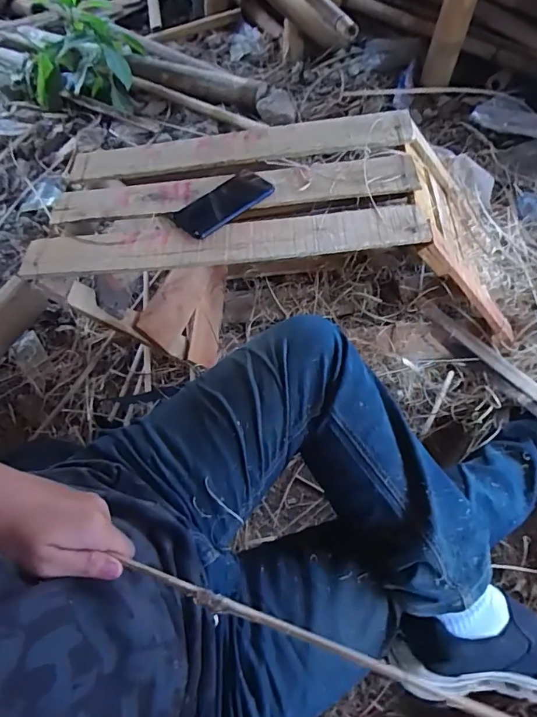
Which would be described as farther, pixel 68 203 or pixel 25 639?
pixel 68 203

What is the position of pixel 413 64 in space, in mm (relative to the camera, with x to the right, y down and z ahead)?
(441, -896, 1385)

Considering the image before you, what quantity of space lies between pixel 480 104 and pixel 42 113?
1396 mm

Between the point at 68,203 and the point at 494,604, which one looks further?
the point at 68,203

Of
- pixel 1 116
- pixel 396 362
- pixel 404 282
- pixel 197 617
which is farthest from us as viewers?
pixel 1 116

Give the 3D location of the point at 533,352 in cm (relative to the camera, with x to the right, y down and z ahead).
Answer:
(48.0, -1.0, 82.3)

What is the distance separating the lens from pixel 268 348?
0.568 meters

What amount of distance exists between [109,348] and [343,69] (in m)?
1.200

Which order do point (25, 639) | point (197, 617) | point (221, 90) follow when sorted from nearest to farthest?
point (25, 639) < point (197, 617) < point (221, 90)

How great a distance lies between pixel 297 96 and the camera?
1.432 m

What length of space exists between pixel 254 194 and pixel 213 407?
0.368 meters

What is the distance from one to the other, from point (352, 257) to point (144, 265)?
44.8cm

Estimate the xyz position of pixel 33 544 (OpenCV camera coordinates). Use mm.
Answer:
(-172, 136, 332)

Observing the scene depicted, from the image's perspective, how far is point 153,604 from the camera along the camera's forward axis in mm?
392

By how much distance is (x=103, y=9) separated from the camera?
66.86 inches

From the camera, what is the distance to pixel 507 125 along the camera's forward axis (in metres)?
1.205

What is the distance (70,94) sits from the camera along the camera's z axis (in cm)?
151.1

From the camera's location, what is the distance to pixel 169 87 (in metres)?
1.457

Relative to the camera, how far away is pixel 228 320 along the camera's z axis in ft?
3.168

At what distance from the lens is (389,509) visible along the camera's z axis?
1.782ft

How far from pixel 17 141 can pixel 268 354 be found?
1.353m

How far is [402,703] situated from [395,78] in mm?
1581

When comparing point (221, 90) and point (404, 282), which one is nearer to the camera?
point (404, 282)
